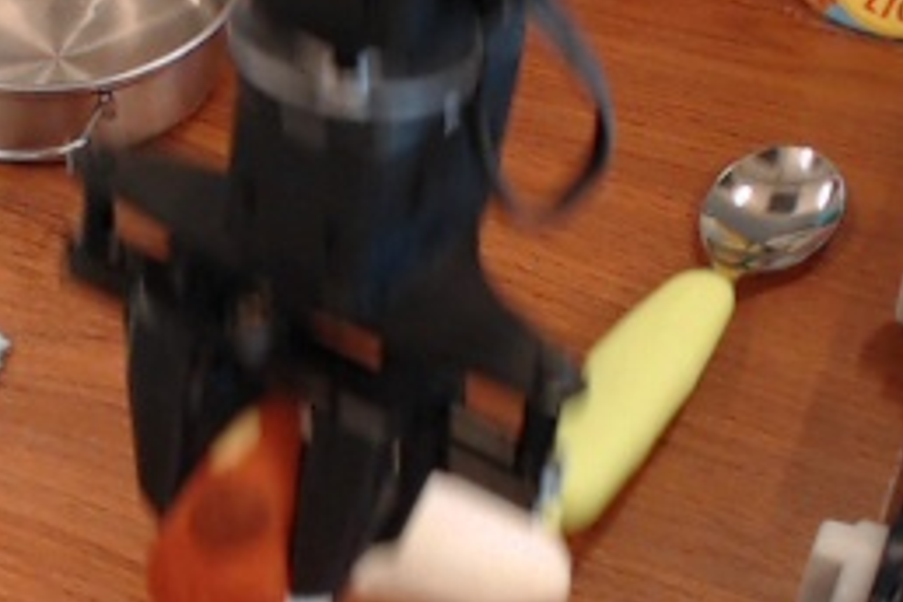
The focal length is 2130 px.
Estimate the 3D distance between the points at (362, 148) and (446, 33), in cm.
2.2
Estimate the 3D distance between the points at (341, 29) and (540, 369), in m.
0.065
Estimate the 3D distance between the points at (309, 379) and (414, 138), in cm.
5.4
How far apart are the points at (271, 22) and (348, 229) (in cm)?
3.5
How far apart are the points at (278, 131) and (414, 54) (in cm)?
2.8
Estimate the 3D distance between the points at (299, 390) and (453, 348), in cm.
3.8
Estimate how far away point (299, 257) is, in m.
0.348
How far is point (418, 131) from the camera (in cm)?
33.6
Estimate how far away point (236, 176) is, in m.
0.348
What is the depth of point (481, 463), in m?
0.355
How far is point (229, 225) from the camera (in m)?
0.354
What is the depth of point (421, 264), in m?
0.362
